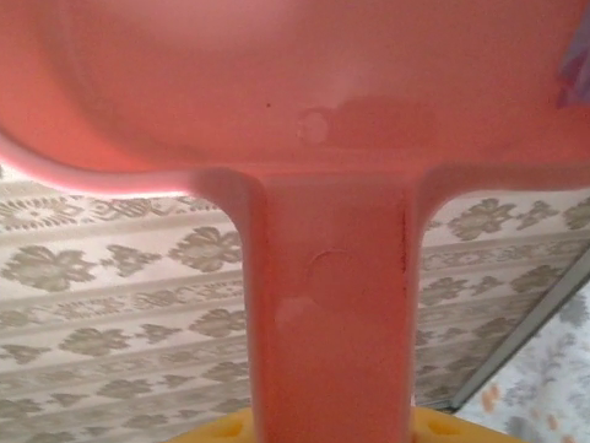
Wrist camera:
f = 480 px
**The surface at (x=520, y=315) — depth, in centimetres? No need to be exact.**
Roughly 70 cm.

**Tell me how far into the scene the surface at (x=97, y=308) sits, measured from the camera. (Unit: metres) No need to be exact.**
Somewhere near 0.48 m.

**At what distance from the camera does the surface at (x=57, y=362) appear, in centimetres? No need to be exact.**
The camera is 54 cm from the surface at (x=57, y=362).

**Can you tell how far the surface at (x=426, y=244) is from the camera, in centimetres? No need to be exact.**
Around 49 cm.

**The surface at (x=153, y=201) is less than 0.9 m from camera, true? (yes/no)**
Yes

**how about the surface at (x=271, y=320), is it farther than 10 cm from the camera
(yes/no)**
No

